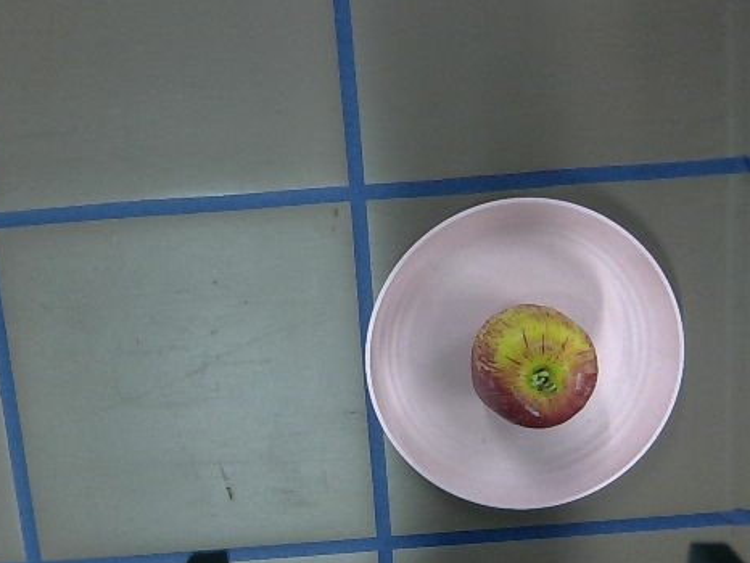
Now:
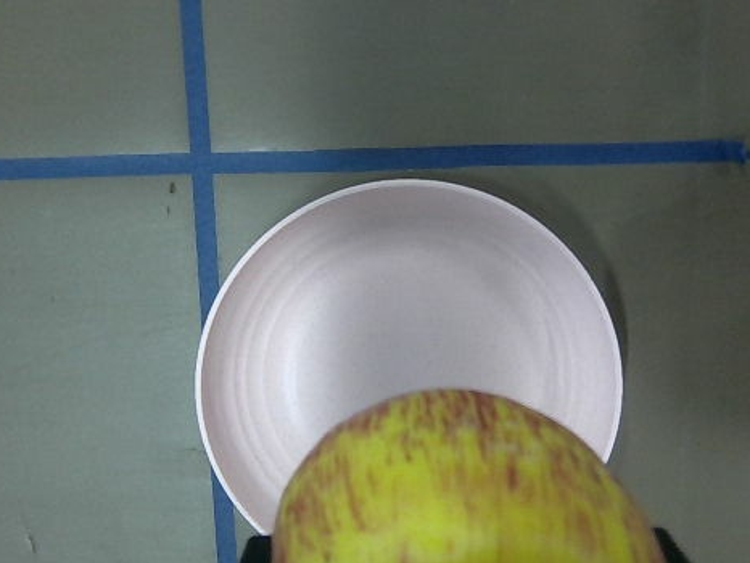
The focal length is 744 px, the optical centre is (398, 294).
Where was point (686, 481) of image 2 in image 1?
[732, 417]
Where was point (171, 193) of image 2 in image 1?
[335, 217]
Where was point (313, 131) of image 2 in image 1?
[440, 164]
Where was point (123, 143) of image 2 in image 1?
[298, 181]
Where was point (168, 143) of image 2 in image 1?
[331, 179]
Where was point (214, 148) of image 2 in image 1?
[367, 181]
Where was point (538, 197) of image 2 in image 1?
[611, 205]
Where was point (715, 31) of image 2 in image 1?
[737, 76]
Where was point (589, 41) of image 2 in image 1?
[644, 88]
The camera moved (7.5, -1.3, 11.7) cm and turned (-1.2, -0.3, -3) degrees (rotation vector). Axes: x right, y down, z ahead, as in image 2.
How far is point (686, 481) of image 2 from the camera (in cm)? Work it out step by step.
In image 1: (732, 417)
Lens distortion: small
Without the rotation = (732, 417) rotated by (1.2, 0.3, 3) degrees = (729, 419)
Parallax in y = 419 - 481 = -62 px
Pixels from centre = 419 - 294 = 125 px
Depth = (focal length × move down - pixels from centre × move ahead) / parallax = (744 × (-1.3) - 125 × 11.7) / (-62) = (-967.2 - 1462.5) / (-62) = -2429.7 / (-62) = 39.2 cm
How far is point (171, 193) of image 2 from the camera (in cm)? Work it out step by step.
In image 1: (335, 217)
Lens distortion: small
Without the rotation = (335, 217) rotated by (1.2, 0.3, 3) degrees = (343, 198)
Parallax in x = 343 - 171 = 172 px
Pixels from centre = 343 - 398 = -55 px
Depth = (focal length × move right - pixels from centre × move ahead) / parallax = (744 × 7.5 - (-55) × 11.7) / 172 = (5580 - (-643.5)) / 172 = 6223.5 / 172 = 36.2 cm
